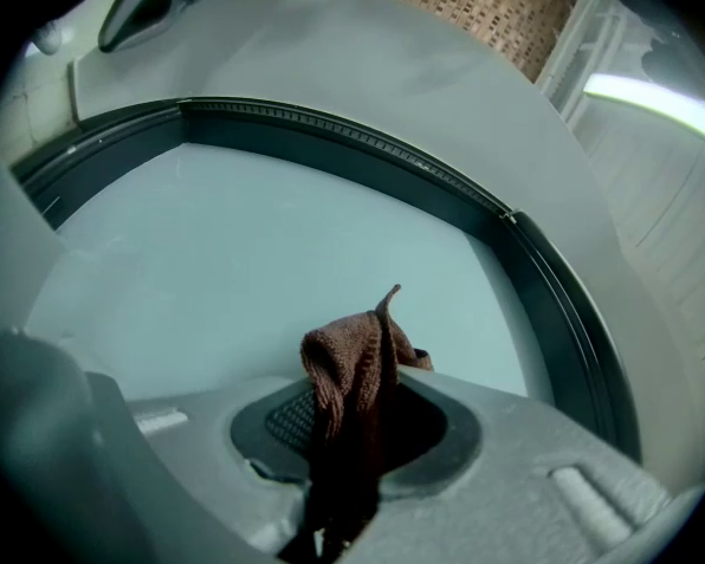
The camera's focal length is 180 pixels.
Operator: Looking at this photo, what's the depth of the spot at pixel 415,383 in metres? Format: JSON
Robot: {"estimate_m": 0.07}
Operator: Assess if the spot at pixel 224,358 is at a larger distance from the camera than the spot at pixel 364,185. Format: JSON
Robot: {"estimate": false}
Operator: Less than 0.1 m from the camera: is that where the spot at pixel 374,186 is? Format: JSON
Robot: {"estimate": false}
Operator: How far into the scene is the spot at pixel 419,382, counting from the camera in metres? Format: JSON
Robot: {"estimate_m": 0.07}
Operator: how far away is the spot at pixel 415,383 from the spot at pixel 364,185
I need it in metres. Format: JSON
Robot: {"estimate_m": 0.32}
Operator: distance the spot at pixel 374,186 and the spot at pixel 419,382
I need it in metres. Format: JSON
Robot: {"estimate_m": 0.32}
Operator: i need the depth for the spot at pixel 341,186
I need it in metres. Format: JSON
Robot: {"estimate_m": 0.27}
Operator: I want to know how far the spot at pixel 225,166 is from the camera. I need it in metres. Format: JSON
Robot: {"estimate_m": 0.21}
